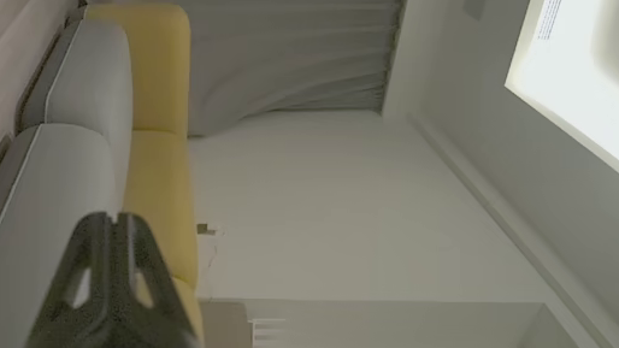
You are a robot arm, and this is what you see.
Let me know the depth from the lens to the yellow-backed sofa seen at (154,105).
311.2cm
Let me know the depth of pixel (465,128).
414.6cm
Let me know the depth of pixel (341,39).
412.3cm
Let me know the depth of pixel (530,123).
360.2cm
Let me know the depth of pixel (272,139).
402.6cm
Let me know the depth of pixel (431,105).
452.4cm
